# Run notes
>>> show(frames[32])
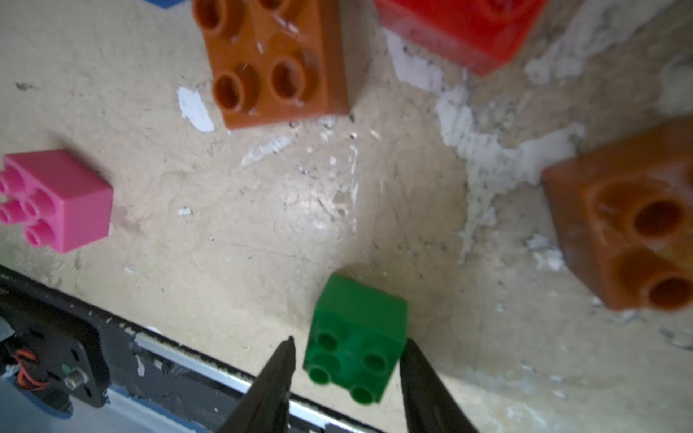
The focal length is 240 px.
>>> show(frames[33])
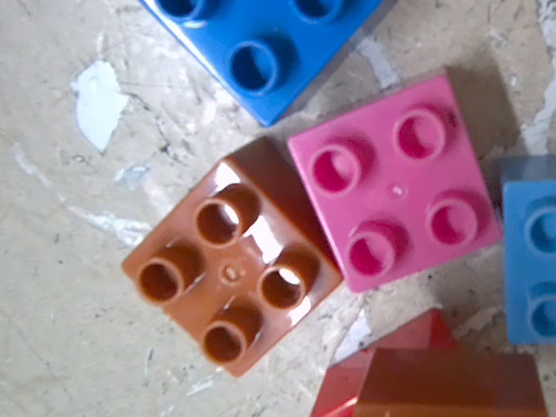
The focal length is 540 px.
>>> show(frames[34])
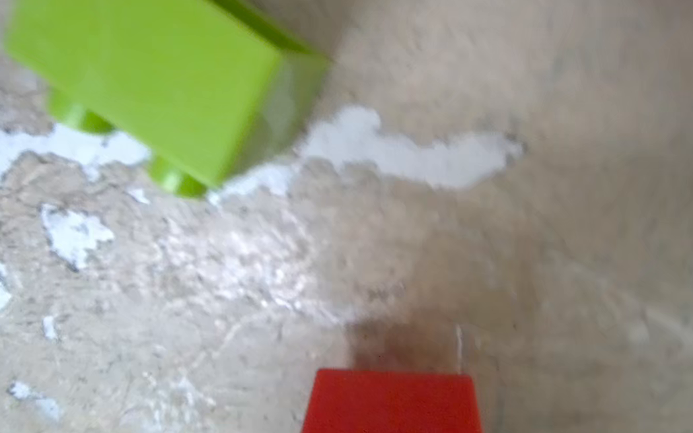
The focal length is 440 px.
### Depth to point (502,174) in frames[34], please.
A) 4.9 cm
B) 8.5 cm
B

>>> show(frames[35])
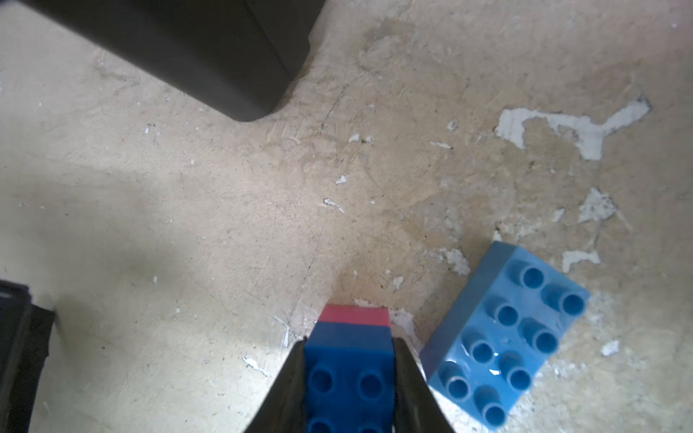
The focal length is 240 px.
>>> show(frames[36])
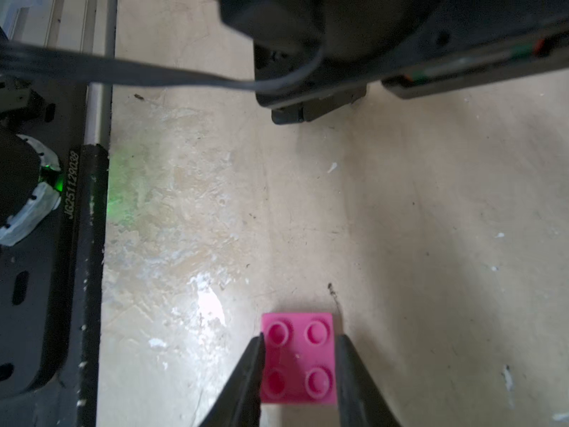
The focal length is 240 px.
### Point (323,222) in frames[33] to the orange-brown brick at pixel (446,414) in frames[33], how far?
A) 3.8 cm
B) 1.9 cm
A

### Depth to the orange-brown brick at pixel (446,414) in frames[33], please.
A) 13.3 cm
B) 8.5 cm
B

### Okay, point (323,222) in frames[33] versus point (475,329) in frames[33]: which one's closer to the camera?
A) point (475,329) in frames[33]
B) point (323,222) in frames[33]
B

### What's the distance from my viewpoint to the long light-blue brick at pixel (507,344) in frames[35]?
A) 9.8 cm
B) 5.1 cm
A

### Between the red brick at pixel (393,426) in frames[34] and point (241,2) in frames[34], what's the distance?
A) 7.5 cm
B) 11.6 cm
A

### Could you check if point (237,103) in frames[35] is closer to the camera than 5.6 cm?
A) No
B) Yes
A

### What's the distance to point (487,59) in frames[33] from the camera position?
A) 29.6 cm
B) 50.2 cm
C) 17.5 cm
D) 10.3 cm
D

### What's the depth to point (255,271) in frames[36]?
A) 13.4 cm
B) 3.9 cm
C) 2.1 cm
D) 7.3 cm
A

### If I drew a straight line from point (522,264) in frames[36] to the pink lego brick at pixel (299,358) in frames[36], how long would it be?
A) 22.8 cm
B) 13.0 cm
B

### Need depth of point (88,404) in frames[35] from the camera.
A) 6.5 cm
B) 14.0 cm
B

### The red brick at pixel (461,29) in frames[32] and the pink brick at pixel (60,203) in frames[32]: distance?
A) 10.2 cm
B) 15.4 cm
B

